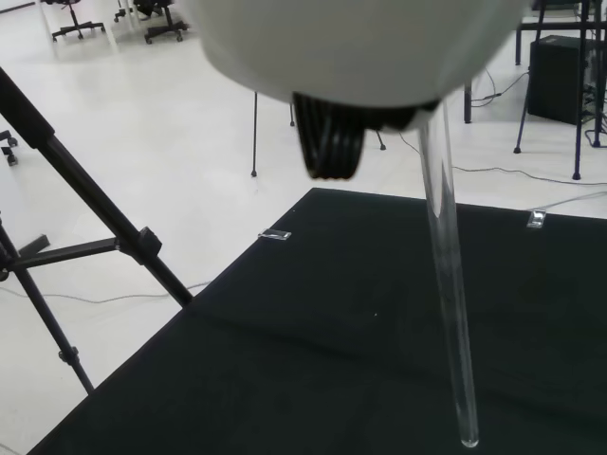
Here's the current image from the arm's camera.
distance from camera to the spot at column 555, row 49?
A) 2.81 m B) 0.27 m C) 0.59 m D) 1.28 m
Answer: A
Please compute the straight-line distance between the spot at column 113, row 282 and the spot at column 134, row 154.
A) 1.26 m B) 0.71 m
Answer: A
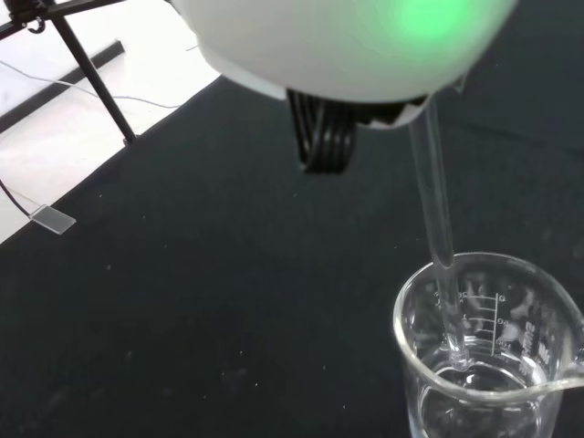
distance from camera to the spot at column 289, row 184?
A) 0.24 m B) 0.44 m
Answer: B
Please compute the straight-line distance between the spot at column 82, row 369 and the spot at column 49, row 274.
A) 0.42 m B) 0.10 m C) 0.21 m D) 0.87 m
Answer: B
